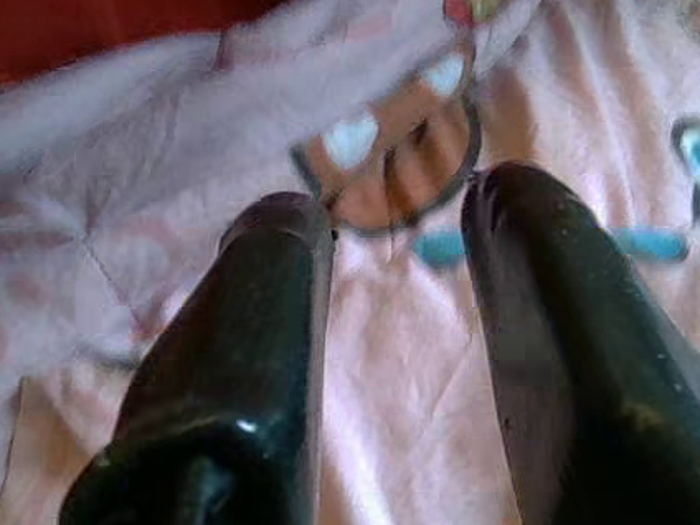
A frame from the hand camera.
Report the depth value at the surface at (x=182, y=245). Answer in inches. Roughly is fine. 15 in
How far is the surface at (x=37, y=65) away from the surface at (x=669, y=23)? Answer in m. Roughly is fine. 0.48 m
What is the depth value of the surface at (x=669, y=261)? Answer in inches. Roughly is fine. 12 in
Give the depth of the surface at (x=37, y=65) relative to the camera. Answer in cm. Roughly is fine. 45 cm
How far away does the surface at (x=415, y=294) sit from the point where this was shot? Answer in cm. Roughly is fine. 33 cm
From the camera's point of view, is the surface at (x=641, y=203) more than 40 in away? no
